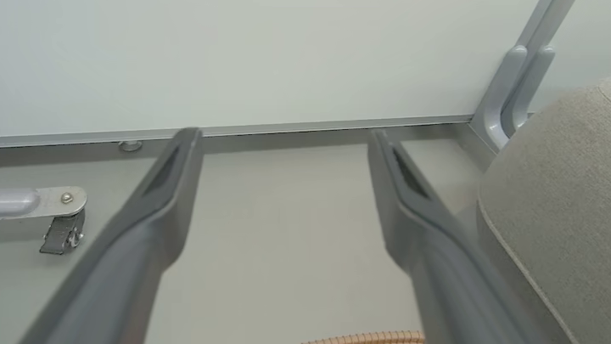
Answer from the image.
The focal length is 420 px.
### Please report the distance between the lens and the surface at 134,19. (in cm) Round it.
Approximately 49 centimetres.

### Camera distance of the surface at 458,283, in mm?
Approximately 74 millimetres.

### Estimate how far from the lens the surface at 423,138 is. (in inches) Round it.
Approximately 35 inches.

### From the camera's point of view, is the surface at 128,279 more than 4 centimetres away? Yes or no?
Yes.

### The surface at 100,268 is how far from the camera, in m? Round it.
Approximately 0.07 metres.

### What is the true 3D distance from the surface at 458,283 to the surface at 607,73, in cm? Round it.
Approximately 102 centimetres.

